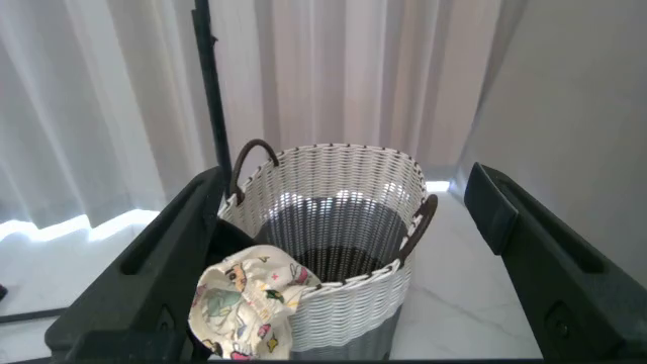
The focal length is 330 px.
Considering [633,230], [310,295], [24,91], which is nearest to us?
[310,295]

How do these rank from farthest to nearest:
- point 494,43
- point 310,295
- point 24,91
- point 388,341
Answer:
point 494,43, point 24,91, point 388,341, point 310,295

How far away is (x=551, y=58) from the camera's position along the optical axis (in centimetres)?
100.6

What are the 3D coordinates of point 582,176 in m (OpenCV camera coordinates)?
(0.729, -0.020, 0.900)

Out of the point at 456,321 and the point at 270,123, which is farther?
the point at 270,123

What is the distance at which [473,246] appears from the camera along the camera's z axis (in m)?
1.14

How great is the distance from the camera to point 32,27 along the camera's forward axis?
88.5cm

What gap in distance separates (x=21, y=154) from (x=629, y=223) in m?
1.76

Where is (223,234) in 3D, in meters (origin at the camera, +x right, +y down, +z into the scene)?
(-0.141, 0.073, 0.469)

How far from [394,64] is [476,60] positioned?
34.1cm

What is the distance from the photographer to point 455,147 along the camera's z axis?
1.39 meters

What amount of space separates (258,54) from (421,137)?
697 mm

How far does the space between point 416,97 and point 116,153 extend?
1084mm

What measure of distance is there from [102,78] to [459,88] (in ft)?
4.03

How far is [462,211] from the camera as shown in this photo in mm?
1291

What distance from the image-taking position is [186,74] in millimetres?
1017

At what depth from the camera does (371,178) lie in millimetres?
784

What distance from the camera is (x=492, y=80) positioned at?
1.25 m

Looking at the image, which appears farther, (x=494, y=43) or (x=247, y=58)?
(x=494, y=43)

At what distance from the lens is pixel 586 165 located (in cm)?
89.2

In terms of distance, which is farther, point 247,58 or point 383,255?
point 247,58

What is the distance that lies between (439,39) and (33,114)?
1332mm

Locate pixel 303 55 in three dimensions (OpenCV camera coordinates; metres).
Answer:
(-0.057, -0.402, 1.019)
